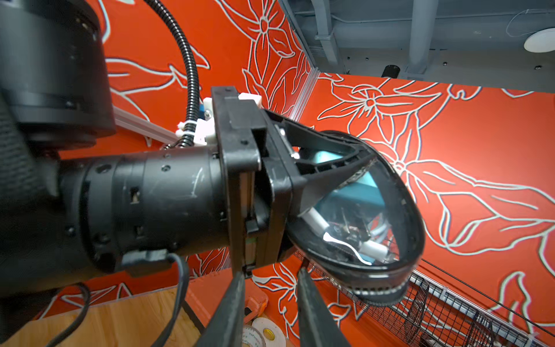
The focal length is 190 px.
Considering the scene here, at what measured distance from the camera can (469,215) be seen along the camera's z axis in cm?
52.2

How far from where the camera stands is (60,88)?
92mm

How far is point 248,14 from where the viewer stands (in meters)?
0.559

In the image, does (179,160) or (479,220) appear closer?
(179,160)

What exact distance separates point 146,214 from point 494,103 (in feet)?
2.749

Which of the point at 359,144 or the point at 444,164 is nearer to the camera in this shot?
the point at 359,144

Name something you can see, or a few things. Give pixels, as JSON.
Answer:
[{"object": "clear oval case", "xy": [399, 210]}]

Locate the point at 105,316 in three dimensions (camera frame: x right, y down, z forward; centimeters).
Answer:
(-39.8, 33.0, 46.4)

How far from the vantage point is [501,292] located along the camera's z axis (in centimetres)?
46.6

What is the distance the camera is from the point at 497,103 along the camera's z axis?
53.6cm

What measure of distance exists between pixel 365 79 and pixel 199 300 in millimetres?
909

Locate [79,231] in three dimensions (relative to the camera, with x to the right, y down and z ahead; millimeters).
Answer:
(-95, 29, 96)

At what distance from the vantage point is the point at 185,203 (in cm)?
10.7

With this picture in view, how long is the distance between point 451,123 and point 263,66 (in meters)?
0.608

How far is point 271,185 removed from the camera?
0.322ft

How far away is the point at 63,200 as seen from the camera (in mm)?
96

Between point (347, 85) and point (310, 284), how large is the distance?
848 millimetres

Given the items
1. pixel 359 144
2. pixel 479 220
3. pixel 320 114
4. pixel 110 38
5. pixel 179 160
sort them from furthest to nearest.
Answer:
1. pixel 320 114
2. pixel 479 220
3. pixel 110 38
4. pixel 359 144
5. pixel 179 160
